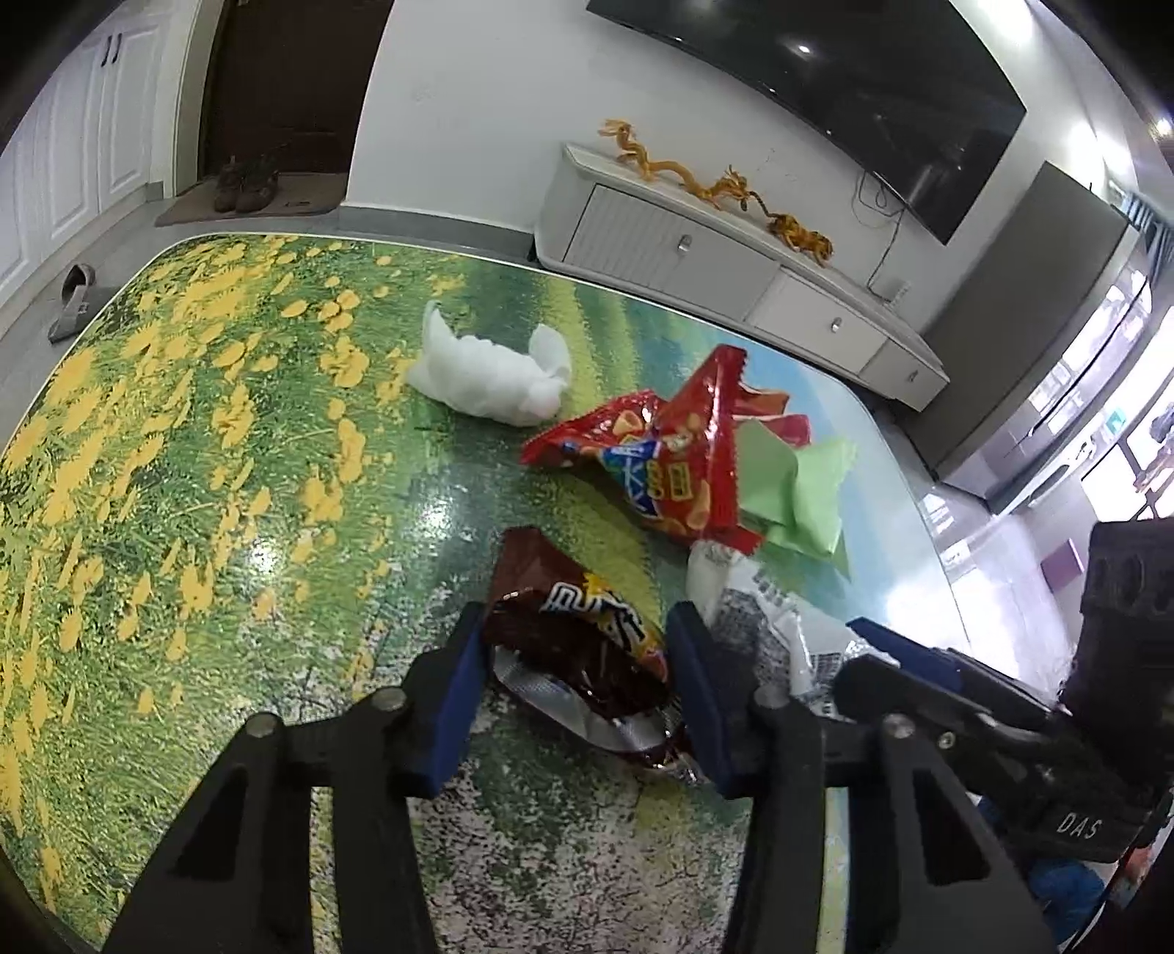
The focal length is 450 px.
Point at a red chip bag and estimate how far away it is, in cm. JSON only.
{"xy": [670, 452], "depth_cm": 13.7}
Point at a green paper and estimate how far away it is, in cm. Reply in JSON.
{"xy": [789, 492], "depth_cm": 17.5}
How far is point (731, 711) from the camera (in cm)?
7.5
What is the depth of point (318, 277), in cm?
19.8
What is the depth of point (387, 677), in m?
0.111
